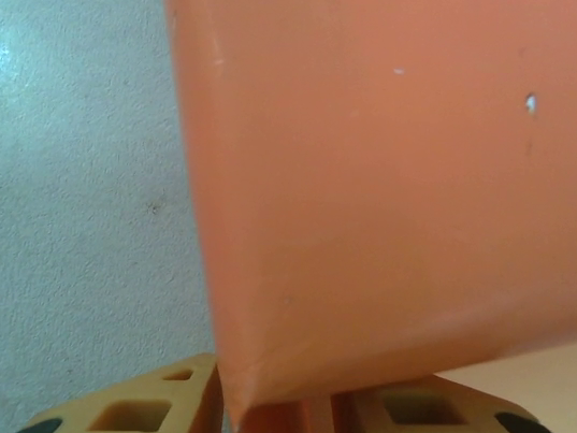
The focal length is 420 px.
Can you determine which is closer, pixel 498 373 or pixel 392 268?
pixel 392 268

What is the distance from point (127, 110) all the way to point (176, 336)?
0.070 meters

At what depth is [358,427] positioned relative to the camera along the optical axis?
2.56 inches

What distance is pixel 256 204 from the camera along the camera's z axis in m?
0.061

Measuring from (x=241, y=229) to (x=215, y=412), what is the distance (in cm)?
4.4

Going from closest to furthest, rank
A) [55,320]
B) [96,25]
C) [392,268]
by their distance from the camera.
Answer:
1. [392,268]
2. [55,320]
3. [96,25]

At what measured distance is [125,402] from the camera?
2.76 inches

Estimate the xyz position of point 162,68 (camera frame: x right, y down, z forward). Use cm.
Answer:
(-4.0, -4.7, 13.1)

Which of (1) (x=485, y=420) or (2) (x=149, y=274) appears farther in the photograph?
(2) (x=149, y=274)

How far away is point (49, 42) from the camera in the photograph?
0.432 ft

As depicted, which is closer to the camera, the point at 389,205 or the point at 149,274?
the point at 389,205

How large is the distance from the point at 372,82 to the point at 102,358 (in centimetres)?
9.6

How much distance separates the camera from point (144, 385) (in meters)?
0.074

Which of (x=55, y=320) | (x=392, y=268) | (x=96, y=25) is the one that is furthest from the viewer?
(x=96, y=25)

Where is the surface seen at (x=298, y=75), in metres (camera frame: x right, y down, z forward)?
(0.001, -0.021, 0.064)

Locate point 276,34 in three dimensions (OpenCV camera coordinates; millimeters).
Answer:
(-2, -28, 65)

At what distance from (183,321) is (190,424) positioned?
0.168 feet

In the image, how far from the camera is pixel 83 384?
0.350 ft

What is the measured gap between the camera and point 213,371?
0.268ft

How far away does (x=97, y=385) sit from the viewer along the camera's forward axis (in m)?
0.107

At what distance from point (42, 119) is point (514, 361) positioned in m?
0.153

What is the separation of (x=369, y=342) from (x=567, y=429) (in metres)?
0.087

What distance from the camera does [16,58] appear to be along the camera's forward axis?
0.425 feet
